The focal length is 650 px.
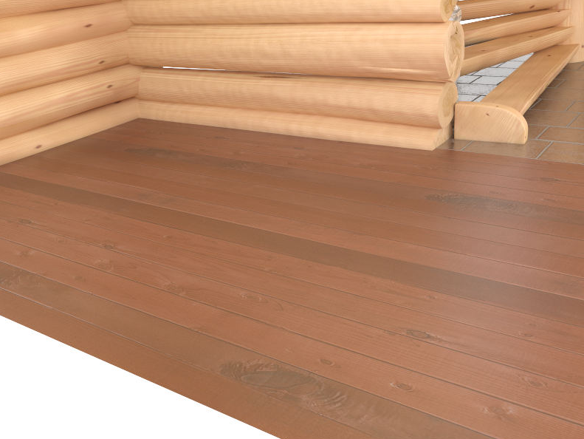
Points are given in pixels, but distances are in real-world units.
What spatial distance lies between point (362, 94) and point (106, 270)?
8.29 ft

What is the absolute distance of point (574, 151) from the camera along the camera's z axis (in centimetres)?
453

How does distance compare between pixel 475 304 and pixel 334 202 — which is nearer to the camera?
pixel 475 304

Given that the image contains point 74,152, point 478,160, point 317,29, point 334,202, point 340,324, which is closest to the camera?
point 340,324

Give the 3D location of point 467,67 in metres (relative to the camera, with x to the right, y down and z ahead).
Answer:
(1.45, -1.25, 5.46)

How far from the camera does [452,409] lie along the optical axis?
2242 mm

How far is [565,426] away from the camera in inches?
84.0

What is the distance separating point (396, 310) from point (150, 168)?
105 inches

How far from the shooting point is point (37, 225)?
4004mm

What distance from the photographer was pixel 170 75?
613cm

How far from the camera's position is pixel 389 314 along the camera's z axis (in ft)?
9.21

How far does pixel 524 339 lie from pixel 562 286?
480 mm

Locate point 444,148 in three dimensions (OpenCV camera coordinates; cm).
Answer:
(111, -51, 480)

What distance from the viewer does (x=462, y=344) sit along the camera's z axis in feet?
8.45

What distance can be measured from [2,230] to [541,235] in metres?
3.12

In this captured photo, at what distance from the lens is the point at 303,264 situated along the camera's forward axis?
3287 millimetres

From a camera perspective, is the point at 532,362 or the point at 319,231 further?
the point at 319,231

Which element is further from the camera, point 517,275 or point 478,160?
point 478,160

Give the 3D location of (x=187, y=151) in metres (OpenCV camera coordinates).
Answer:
(-0.84, -0.54, 5.21)

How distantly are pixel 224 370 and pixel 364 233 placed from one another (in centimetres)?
134

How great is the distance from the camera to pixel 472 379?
238 cm

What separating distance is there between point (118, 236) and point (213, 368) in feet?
4.89

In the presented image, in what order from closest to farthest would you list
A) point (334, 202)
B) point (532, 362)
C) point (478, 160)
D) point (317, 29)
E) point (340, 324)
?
1. point (532, 362)
2. point (340, 324)
3. point (334, 202)
4. point (478, 160)
5. point (317, 29)
